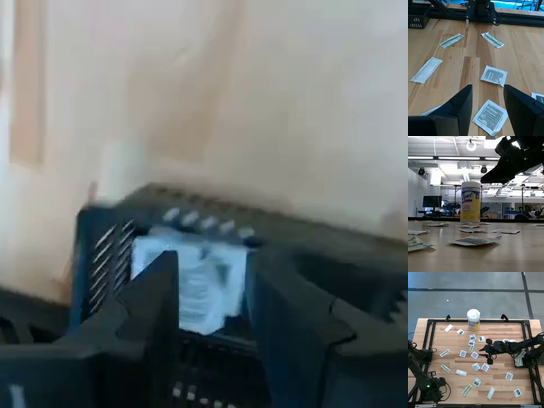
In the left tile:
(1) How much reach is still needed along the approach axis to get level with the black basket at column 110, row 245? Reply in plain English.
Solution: Along the tool axis, the black basket at column 110, row 245 sits beyond the tool tip by 2.6 centimeters.
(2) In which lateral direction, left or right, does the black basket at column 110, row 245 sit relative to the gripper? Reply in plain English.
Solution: Relative to the gripper, the black basket at column 110, row 245 is on the left.
